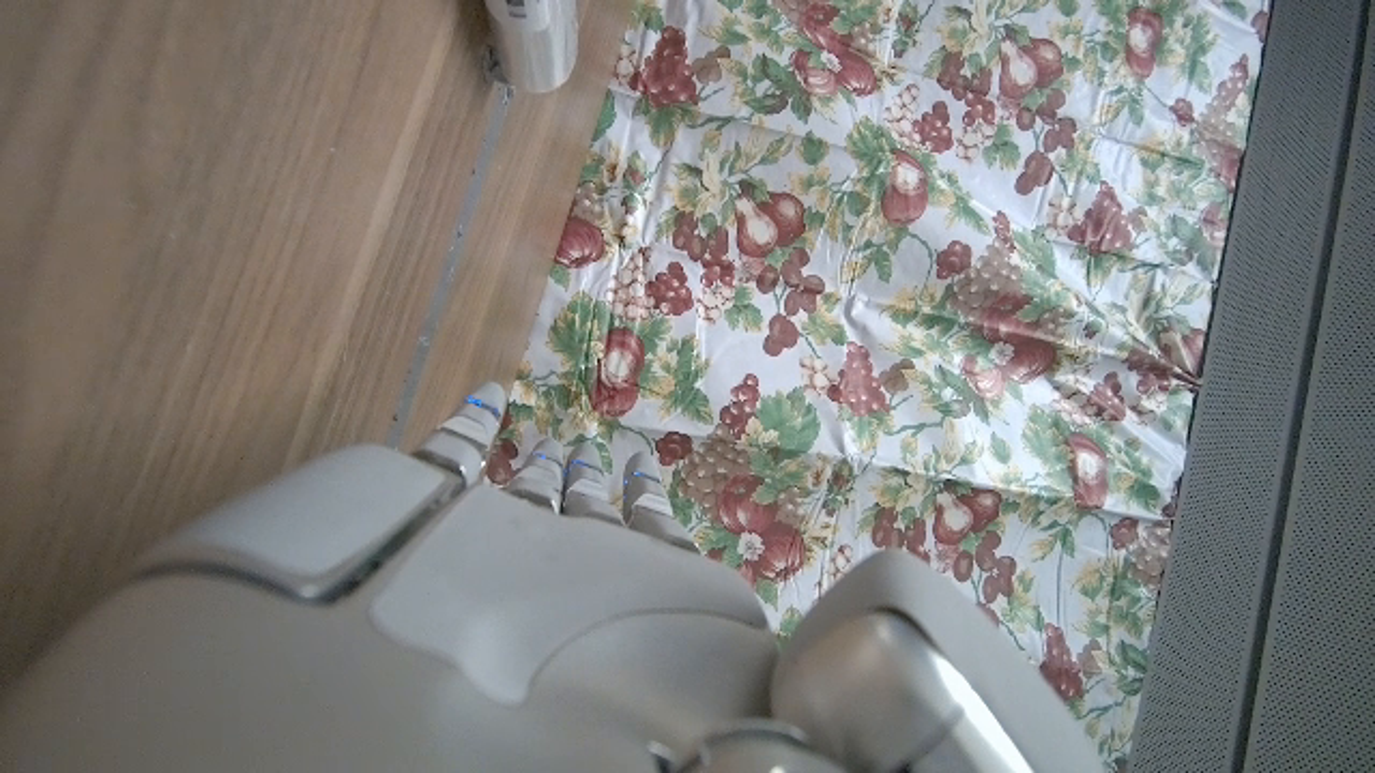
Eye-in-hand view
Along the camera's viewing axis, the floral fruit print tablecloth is 60.3 cm out.
